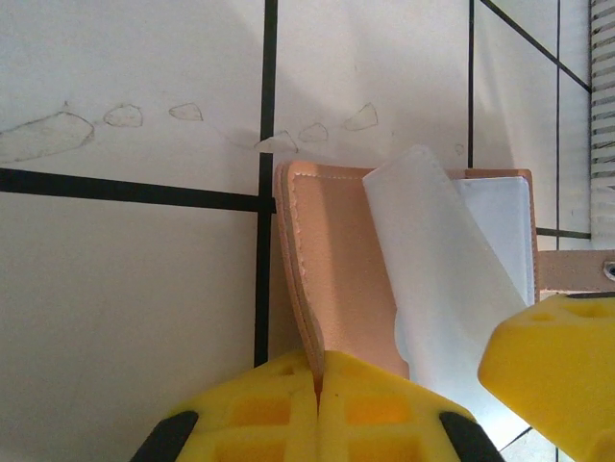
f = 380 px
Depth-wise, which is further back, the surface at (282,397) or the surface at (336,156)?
That would be the surface at (336,156).

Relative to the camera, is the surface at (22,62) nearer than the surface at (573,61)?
Yes.

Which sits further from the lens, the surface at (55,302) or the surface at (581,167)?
The surface at (581,167) is the farther one.

